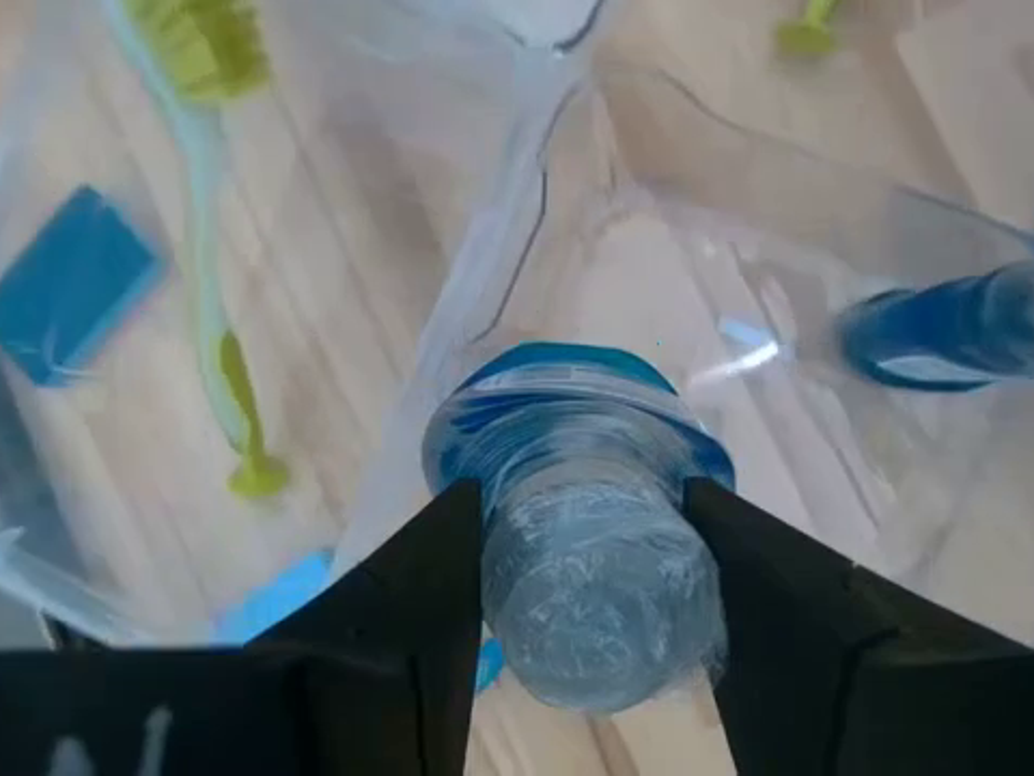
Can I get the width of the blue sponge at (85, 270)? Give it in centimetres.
7.1
